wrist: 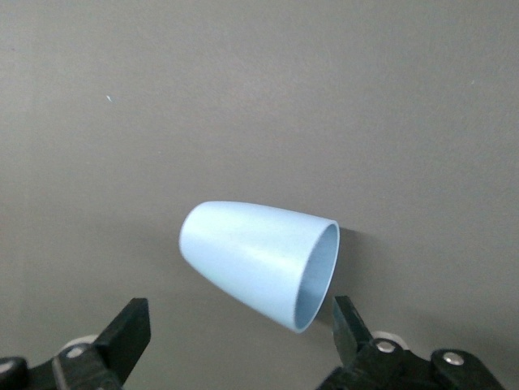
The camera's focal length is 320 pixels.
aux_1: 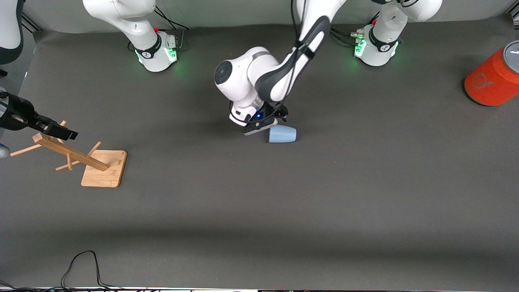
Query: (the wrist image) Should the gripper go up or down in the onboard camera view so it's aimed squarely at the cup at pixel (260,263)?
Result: up
